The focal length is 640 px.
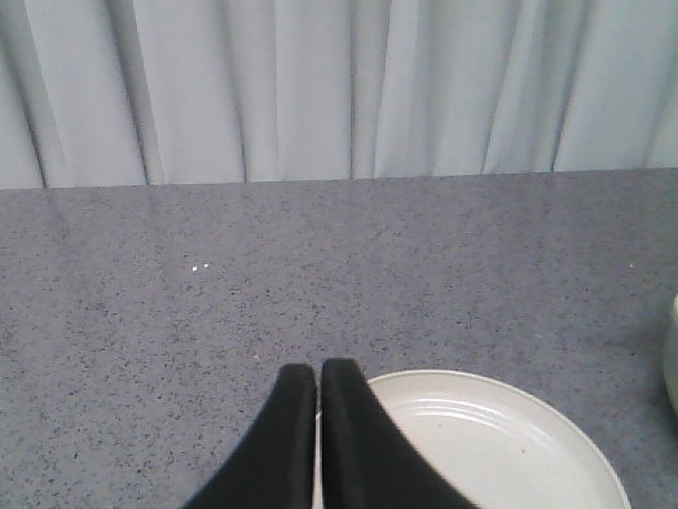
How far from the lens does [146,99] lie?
0.716 metres

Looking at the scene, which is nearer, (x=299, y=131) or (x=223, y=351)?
(x=223, y=351)

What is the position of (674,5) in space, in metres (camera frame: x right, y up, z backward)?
(0.344, 0.255, -0.669)

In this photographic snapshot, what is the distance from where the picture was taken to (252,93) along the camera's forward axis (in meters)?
0.727

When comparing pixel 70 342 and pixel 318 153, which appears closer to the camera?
pixel 70 342

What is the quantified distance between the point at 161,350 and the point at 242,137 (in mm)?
318

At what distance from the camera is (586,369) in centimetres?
50.1

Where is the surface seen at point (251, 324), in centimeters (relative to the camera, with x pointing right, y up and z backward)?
(-7.6, -6.0, -55.2)

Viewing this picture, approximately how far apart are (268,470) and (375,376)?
1.390ft

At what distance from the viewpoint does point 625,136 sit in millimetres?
759

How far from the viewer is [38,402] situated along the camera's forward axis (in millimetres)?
483

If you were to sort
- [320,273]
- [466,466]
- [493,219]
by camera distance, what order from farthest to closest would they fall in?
[493,219] → [320,273] → [466,466]

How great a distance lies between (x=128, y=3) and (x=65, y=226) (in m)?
0.248

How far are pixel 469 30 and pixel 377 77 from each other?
108mm

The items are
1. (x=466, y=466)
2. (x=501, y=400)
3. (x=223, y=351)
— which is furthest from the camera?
(x=223, y=351)

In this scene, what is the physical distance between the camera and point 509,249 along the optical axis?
64.2cm

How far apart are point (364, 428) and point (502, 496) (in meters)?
0.348

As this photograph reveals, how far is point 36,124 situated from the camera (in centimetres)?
74.3

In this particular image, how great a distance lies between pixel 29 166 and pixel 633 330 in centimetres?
67.2

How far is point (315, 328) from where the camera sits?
547 mm

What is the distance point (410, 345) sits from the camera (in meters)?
0.527

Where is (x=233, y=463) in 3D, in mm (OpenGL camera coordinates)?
(-13, -26, -82)

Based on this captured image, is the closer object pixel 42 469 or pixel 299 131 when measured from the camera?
pixel 42 469
